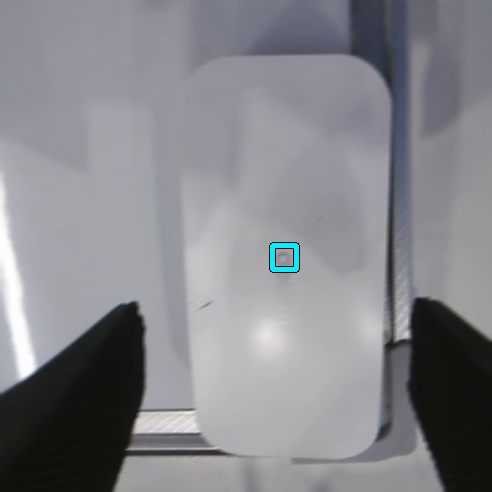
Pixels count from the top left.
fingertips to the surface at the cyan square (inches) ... 2
